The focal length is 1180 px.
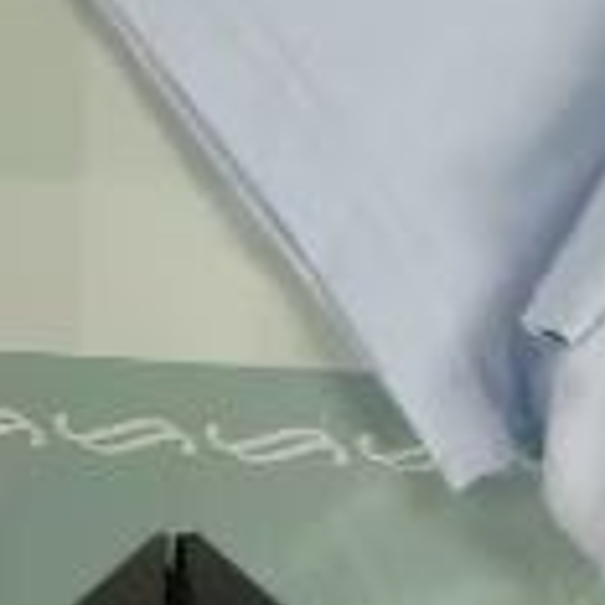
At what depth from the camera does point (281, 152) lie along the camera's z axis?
274mm

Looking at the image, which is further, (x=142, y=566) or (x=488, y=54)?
(x=488, y=54)

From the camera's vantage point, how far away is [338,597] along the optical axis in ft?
1.007

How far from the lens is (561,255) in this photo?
271mm

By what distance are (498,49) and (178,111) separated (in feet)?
0.237

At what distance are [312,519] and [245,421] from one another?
0.104ft

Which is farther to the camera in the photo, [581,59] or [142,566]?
[581,59]

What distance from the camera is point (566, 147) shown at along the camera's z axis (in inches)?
10.94

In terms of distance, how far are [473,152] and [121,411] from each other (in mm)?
104

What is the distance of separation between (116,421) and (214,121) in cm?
7.8

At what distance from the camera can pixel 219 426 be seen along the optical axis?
29.3 cm

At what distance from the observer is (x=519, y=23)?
269mm

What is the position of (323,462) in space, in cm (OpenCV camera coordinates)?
(0.5, 4.0, 29.7)

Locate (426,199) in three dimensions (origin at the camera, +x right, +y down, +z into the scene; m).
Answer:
(0.028, -0.024, 0.280)

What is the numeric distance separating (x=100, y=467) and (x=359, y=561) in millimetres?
70

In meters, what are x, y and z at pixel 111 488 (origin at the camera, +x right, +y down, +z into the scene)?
(-0.048, 0.047, 0.295)

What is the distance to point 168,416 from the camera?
29.1 cm

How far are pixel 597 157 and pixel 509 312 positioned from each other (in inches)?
1.58

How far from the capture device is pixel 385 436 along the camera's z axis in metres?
0.296

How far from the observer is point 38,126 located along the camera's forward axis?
0.269m
